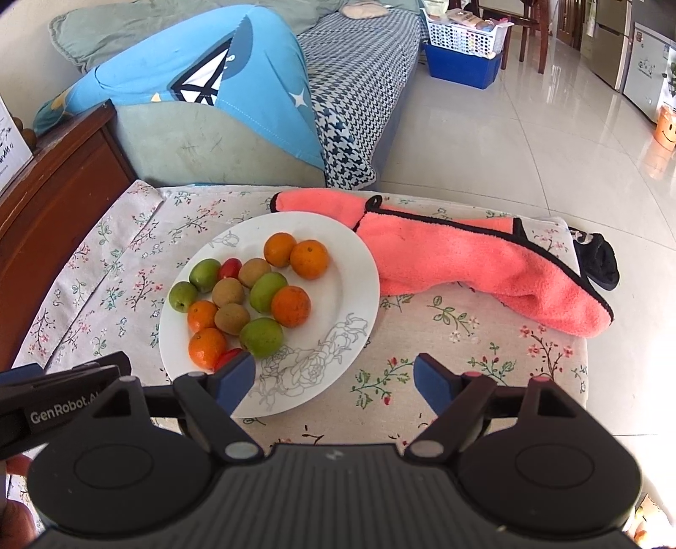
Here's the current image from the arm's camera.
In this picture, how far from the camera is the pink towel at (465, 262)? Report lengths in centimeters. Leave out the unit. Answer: 22.5
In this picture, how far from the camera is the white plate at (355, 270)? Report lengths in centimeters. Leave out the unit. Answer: 26.3
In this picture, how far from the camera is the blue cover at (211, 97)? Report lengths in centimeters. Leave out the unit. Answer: 29.8
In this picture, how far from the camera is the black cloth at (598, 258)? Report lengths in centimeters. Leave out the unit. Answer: 53.5
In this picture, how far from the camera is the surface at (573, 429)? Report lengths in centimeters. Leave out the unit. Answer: 5.2
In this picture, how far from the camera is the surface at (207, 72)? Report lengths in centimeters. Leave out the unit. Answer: 27.2
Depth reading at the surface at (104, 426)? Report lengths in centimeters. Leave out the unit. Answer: 5.3
